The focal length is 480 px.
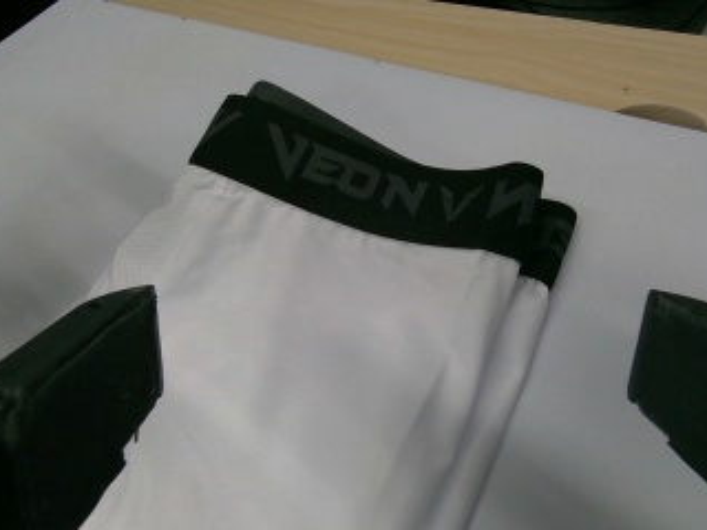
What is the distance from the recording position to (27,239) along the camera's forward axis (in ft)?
0.869

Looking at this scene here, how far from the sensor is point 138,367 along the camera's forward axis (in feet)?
0.252

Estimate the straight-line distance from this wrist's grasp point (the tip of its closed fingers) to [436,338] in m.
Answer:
0.062

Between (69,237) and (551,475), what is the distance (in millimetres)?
252

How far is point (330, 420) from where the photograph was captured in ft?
0.528

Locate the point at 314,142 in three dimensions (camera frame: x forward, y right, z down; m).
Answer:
(0.193, -0.016, -0.049)

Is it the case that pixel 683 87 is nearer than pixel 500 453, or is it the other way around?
pixel 500 453

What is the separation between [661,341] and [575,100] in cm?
21.8

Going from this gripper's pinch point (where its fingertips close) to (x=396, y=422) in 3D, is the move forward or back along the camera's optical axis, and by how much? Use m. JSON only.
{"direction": "forward", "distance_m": 0.042}

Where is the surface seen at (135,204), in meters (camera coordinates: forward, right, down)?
(0.256, -0.117, -0.033)

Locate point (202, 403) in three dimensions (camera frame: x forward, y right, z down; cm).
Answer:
(17.6, -5.6, 5.1)

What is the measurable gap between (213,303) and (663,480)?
0.538 feet

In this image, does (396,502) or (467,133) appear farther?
(467,133)

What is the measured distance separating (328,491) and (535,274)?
10.1cm

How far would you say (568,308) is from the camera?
16.5 cm

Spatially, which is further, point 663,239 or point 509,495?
point 663,239

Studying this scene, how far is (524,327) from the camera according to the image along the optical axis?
162 millimetres

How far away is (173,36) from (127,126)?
11.1 centimetres

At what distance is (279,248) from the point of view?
19.7cm

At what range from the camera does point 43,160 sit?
31.2cm

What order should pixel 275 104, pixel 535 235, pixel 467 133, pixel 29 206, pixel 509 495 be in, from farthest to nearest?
pixel 29 206 → pixel 467 133 → pixel 275 104 → pixel 535 235 → pixel 509 495

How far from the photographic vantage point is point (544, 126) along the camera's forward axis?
8.62 inches

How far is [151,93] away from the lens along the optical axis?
327 millimetres

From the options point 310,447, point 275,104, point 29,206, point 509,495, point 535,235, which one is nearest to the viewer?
point 509,495

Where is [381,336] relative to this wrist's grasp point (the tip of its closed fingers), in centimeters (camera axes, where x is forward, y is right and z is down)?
(6.1, 0.3, 1.9)

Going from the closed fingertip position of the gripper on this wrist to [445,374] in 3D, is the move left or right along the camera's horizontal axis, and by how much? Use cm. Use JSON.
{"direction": "right", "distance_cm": 2.3}

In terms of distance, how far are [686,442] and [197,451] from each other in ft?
0.479
